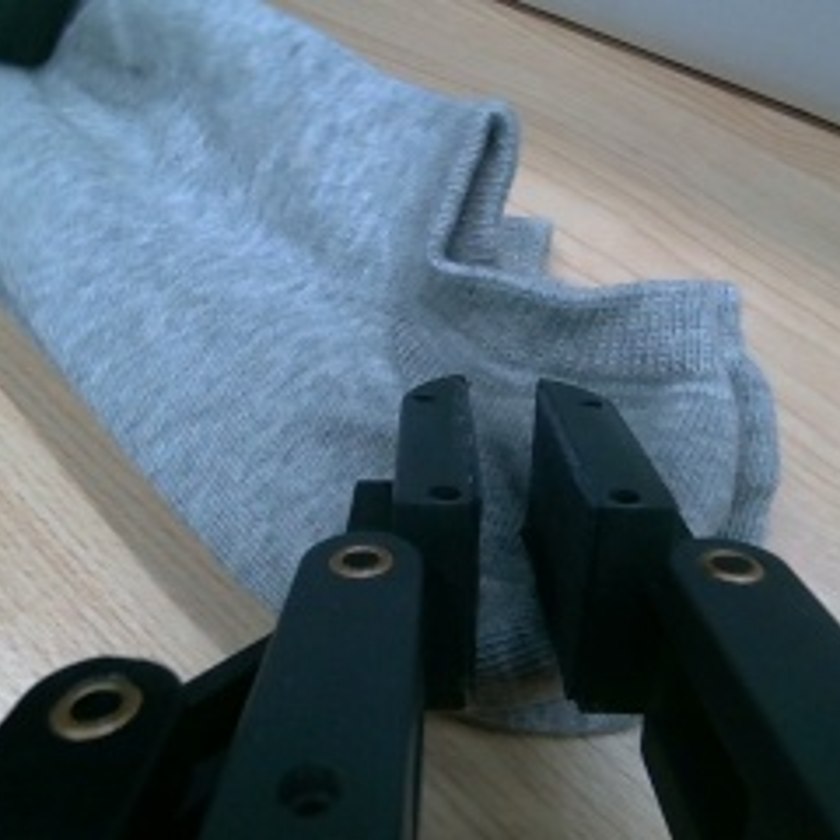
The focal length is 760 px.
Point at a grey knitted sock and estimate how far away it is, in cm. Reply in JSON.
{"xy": [218, 201], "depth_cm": 13.4}
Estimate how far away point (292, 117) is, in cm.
13.0
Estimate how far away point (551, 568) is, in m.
0.086
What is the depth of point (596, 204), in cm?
15.1
